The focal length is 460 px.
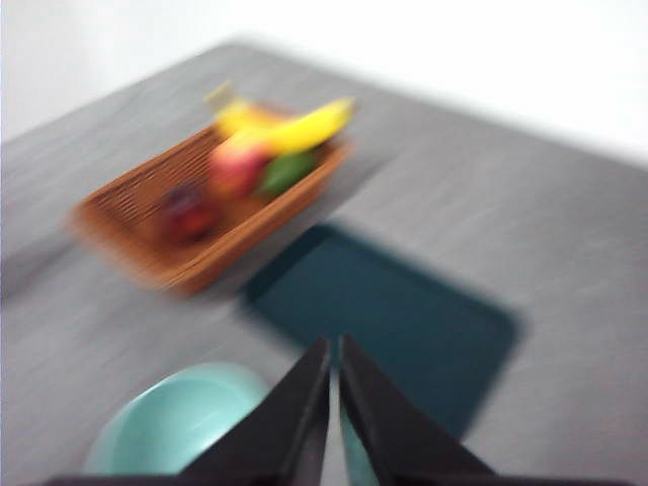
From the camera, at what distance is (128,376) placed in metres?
0.432

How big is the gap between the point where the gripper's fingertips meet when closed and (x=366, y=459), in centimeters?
4.2

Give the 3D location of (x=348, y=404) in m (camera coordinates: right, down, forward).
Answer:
(0.004, 0.035, 0.098)

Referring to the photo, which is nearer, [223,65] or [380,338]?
[380,338]

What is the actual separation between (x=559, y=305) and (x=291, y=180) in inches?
13.01

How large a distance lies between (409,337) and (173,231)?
0.941 ft

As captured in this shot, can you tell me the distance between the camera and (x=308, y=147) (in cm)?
57.1

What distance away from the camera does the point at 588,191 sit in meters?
0.611

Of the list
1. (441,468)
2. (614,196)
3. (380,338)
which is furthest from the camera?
(614,196)

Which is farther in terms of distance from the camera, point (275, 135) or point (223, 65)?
point (223, 65)

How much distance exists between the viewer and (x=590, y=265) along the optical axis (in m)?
0.517

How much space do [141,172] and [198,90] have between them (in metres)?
0.345

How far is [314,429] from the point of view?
0.298ft

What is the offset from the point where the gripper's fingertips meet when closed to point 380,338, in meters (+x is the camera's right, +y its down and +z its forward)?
(0.046, 0.066, 0.327)

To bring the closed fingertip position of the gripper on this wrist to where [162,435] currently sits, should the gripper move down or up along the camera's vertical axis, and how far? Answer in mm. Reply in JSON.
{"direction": "down", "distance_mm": 127}

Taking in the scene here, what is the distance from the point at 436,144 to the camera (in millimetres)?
700

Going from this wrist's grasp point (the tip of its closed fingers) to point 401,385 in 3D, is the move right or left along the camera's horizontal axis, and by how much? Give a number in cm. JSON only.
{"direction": "right", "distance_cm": 6.2}

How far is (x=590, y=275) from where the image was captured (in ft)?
1.663

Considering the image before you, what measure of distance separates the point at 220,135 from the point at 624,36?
536mm

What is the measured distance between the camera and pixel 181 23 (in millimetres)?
961

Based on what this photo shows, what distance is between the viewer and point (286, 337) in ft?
1.490

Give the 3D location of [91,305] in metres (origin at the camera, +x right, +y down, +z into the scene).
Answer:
(-0.258, 0.068, 0.493)

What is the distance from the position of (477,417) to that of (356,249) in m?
0.226

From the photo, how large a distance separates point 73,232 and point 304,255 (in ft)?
0.970

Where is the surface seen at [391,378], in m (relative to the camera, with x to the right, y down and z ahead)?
(0.054, 0.125, 0.419)

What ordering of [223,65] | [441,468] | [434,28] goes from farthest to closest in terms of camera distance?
[223,65] > [434,28] > [441,468]
